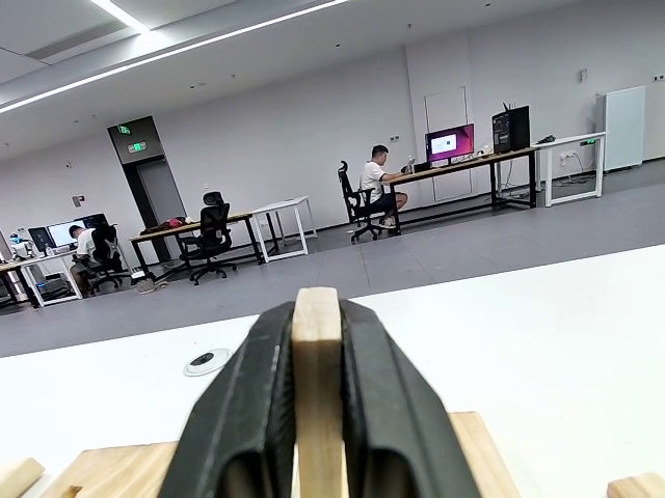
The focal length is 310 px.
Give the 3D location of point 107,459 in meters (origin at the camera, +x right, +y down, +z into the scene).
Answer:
(-0.172, 0.144, 0.244)

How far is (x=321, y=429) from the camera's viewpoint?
83 mm

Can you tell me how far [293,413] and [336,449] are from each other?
0.02 metres

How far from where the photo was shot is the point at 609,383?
22.2 centimetres

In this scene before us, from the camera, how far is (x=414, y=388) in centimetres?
6.2

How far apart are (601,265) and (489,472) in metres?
0.36

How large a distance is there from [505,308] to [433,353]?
11.2cm

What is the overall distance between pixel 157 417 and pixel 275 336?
0.961 ft

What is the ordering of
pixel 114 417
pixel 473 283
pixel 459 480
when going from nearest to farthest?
pixel 459 480, pixel 114 417, pixel 473 283

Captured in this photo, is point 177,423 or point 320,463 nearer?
point 320,463

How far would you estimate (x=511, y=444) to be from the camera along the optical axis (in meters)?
0.20

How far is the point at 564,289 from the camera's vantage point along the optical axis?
0.35 metres

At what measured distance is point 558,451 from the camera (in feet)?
0.60

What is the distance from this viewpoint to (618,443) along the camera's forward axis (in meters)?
0.18

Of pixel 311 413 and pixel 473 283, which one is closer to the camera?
pixel 311 413

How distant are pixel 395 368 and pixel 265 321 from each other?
34 mm

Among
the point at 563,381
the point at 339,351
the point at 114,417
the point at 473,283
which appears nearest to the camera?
the point at 339,351

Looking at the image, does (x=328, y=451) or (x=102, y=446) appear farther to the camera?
(x=102, y=446)

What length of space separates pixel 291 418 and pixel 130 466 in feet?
0.77

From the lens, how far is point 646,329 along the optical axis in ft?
0.87

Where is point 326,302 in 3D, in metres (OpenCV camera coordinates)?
(0.000, 0.008, 0.089)

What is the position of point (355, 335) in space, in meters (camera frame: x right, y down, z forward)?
(0.006, 0.014, 0.073)

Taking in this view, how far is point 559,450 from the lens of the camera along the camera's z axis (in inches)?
7.25
